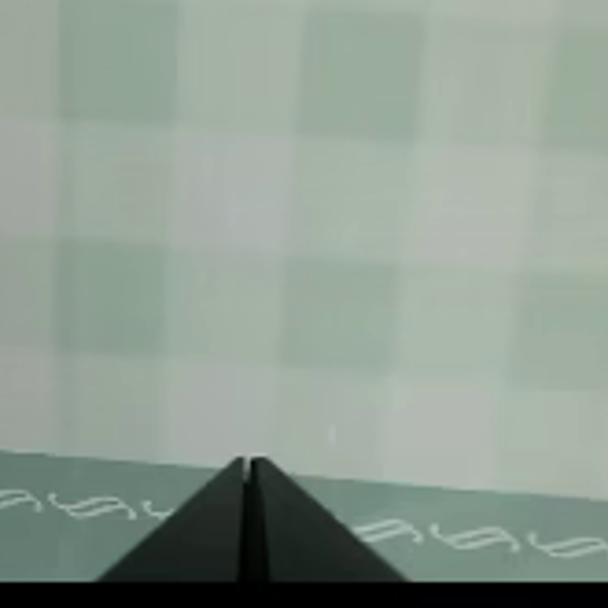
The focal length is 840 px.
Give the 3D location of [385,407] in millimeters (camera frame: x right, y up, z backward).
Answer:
(30, -38, -314)

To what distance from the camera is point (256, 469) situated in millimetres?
186

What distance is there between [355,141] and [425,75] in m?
0.031

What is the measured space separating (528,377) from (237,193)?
0.408ft

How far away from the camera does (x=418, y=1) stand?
0.282 meters

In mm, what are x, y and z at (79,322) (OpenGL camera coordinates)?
(-81, -7, -301)

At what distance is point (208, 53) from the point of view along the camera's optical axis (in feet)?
0.928

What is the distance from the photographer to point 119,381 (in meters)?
0.306

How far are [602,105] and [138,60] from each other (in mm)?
156

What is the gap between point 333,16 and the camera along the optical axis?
0.282 meters

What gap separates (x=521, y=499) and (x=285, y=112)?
0.552 feet

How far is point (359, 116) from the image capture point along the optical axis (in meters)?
0.291

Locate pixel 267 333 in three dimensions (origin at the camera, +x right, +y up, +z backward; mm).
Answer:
(-13, -11, -305)

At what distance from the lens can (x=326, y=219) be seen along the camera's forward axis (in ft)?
0.976

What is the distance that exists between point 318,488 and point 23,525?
0.376 ft

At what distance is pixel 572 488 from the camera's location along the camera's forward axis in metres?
0.323

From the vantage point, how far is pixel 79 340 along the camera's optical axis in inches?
11.89

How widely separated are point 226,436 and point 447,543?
9.4cm
